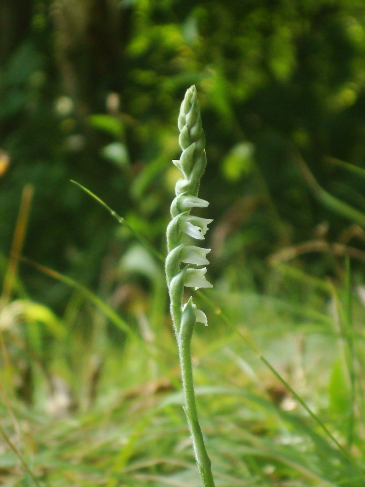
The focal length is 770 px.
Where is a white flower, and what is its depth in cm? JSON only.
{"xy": [195, 226], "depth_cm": 18.8}
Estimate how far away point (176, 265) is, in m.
0.187
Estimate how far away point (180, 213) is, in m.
0.186
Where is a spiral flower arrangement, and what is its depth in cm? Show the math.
Pixel: (184, 217)
Endpoints: (184, 331), (194, 85)
Size in the image = sqrt((194 - 184)**2 + (331 - 85)**2) = 246 px
True size ~ 6.0 cm
Distance from the camera = focal length * true size / size in the image = 770 * 6.0 / 246 = 18.8 cm
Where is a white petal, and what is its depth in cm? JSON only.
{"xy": [194, 255], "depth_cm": 18.6}
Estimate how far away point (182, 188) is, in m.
0.187
